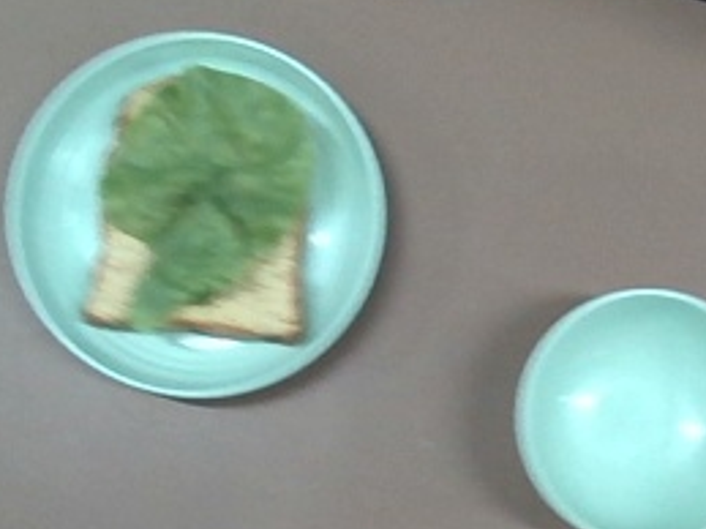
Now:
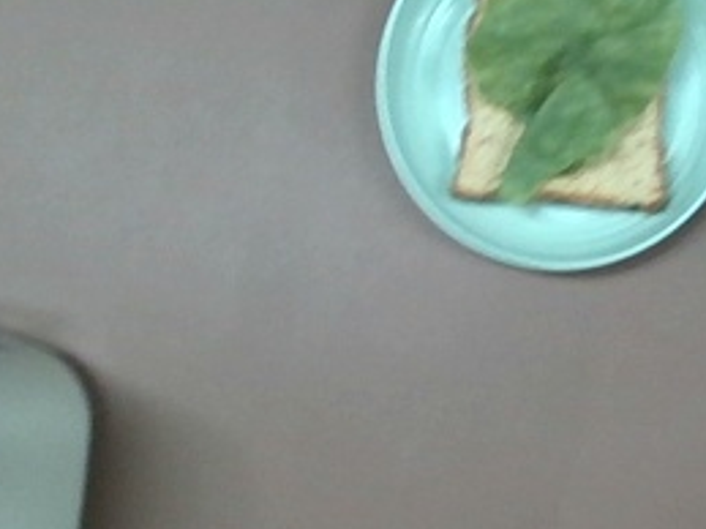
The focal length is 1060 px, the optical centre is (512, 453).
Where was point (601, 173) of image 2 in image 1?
[235, 303]
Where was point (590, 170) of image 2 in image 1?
[223, 300]
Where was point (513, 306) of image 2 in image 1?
[151, 434]
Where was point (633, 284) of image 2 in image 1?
[274, 414]
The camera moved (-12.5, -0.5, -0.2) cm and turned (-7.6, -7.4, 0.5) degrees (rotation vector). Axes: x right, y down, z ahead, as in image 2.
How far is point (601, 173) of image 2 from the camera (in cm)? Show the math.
Same point in image 1: (235, 303)
Lens distortion: small
Corrected for the turn = (235, 303) rotated by (7.6, 7.4, -0.5) degrees = (370, 163)
Parallax in x = 370 - 601 = -231 px
Pixels from centre = 370 - 512 = -142 px
Depth = (focal length * move right - pixels from centre * move ahead) / parallax = (1060 * (-12.5) - (-142) * (-0.2)) / (-231) = (-13250 - 28.4) / (-231) = -13278.4 / (-231) = 57.5 cm
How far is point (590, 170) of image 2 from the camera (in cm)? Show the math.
Same point in image 1: (223, 300)
Lens distortion: small
Corrected for the turn = (223, 300) rotated by (7.6, 7.4, -0.5) degrees = (358, 161)
Parallax in x = 358 - 590 = -232 px
Pixels from centre = 358 - 512 = -154 px
Depth = (focal length * move right - pixels from centre * move ahead) / parallax = (1060 * (-12.5) - (-154) * (-0.2)) / (-232) = (-13250 - 30.8) / (-232) = -13280.8 / (-232) = 57.2 cm
